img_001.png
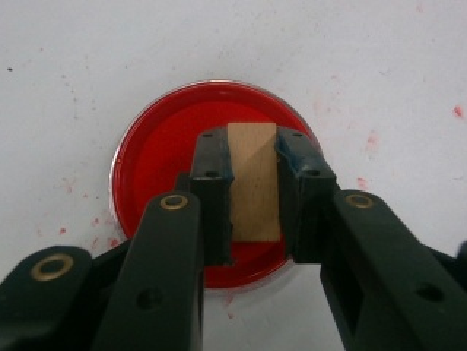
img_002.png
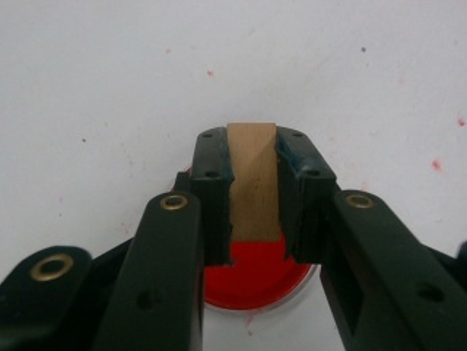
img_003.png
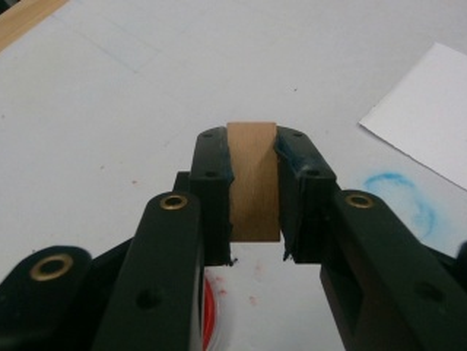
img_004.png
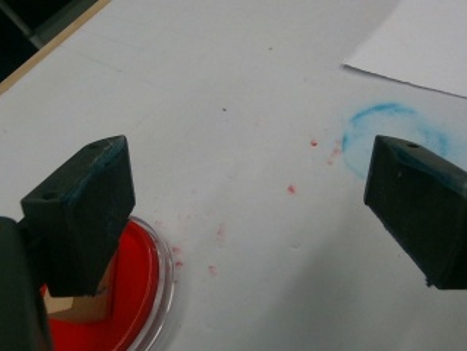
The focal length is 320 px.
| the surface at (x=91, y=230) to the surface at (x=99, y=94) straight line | 22.6 cm. |
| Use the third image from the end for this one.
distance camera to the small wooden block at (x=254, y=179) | 10.5 cm. |
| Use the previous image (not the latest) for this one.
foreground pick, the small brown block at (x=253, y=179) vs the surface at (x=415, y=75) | The small brown block at (x=253, y=179). |
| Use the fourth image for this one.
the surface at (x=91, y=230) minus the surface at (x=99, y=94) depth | -19.4 cm. |
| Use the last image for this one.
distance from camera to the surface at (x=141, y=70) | 27.1 cm. |
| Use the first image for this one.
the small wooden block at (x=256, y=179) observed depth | 10.2 cm. |
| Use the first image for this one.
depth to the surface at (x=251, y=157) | 10.3 cm. |
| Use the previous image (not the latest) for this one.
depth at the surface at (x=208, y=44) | 28.4 cm. |
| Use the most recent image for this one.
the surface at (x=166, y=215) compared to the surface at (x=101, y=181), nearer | The surface at (x=101, y=181). |
